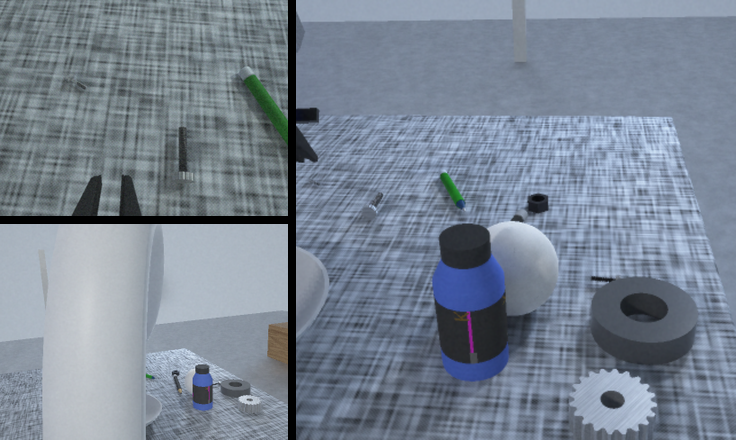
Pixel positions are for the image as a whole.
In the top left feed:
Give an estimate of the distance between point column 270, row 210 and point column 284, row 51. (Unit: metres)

0.135

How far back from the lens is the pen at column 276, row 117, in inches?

7.1

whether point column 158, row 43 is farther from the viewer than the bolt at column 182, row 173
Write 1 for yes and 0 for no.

1

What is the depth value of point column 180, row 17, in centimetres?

23.4

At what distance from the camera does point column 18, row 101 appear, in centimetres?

18.8

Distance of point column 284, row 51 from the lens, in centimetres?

22.0

